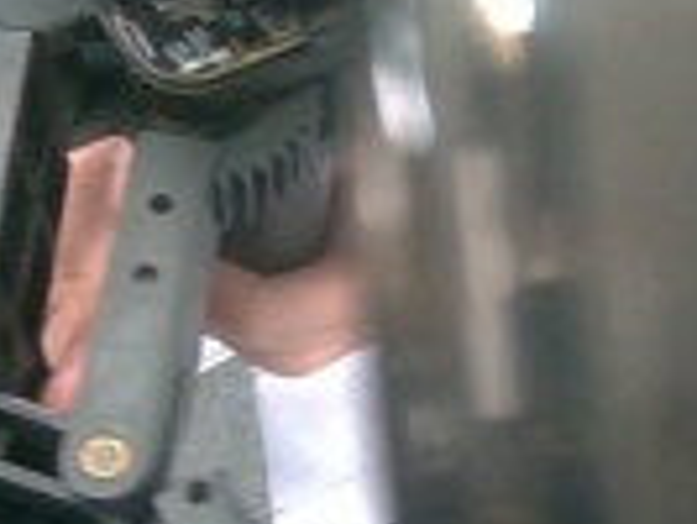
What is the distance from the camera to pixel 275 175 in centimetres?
17.7

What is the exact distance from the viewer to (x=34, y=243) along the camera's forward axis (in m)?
0.146

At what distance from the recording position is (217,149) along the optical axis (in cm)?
16.8

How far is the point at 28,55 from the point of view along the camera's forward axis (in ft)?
0.523

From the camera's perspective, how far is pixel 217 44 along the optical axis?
16.4cm
